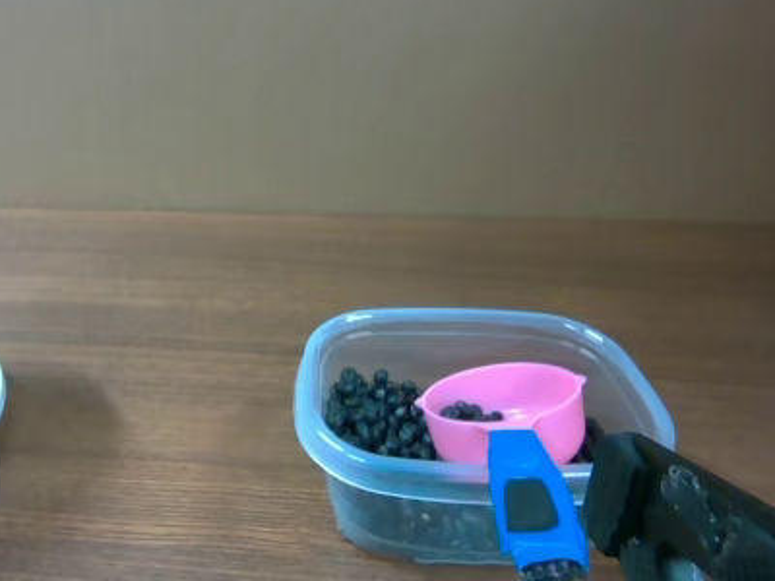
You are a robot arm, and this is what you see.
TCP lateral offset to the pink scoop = 11 centimetres to the right
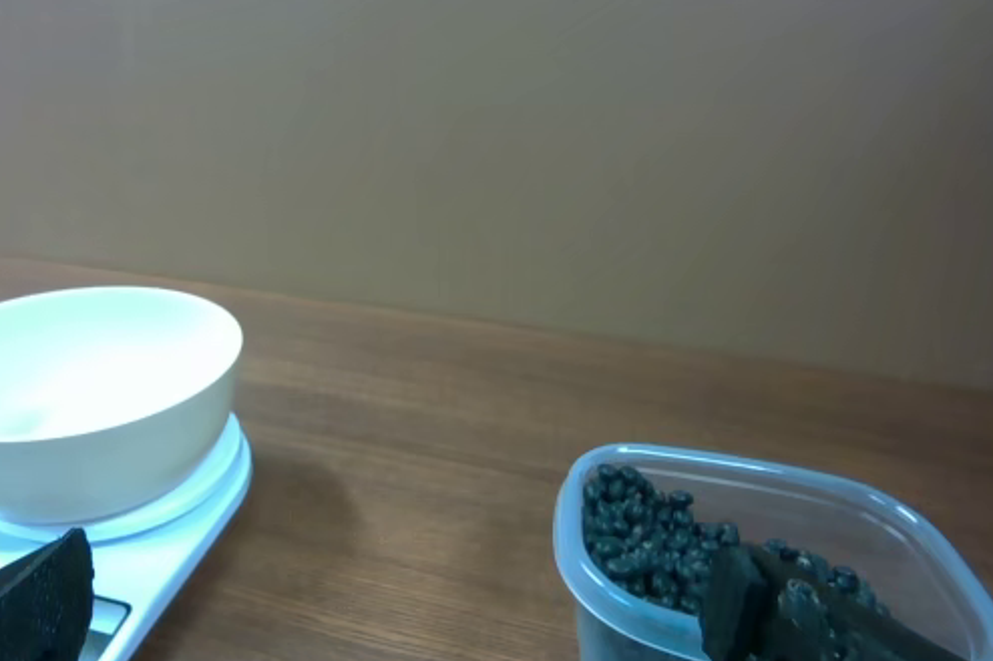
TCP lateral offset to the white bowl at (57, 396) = 21 centimetres to the left
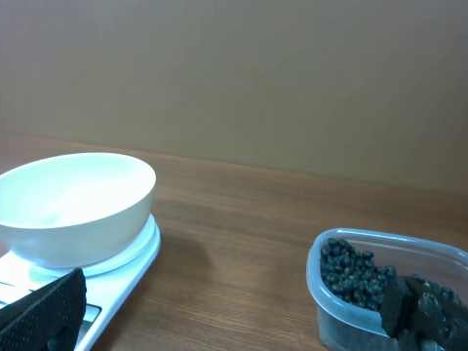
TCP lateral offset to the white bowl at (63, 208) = 22 centimetres to the left
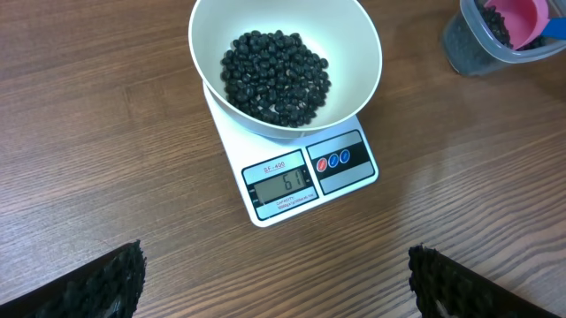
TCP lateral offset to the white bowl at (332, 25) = 5 centimetres to the right
